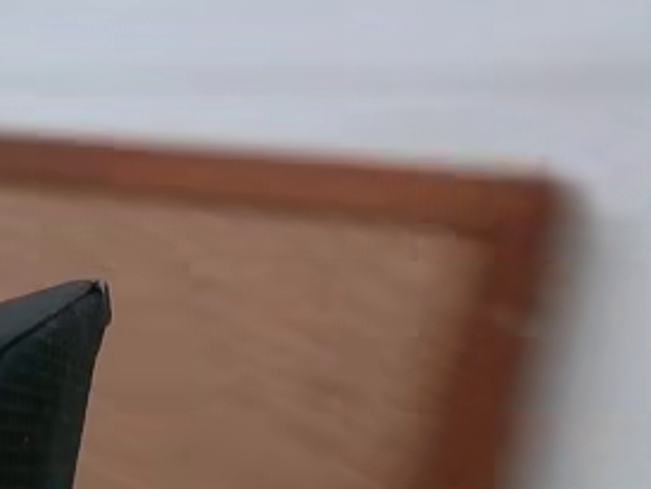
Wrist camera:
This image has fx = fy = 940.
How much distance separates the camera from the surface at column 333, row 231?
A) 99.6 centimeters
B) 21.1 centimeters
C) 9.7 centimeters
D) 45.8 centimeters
B)
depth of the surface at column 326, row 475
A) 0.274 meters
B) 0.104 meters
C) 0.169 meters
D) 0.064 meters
C)
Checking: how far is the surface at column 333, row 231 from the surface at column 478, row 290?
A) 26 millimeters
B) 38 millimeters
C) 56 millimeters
B)
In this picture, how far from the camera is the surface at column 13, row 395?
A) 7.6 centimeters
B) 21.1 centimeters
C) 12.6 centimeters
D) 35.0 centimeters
A)
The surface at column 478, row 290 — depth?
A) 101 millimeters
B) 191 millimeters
B)
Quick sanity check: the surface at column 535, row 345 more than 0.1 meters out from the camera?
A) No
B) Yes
B)
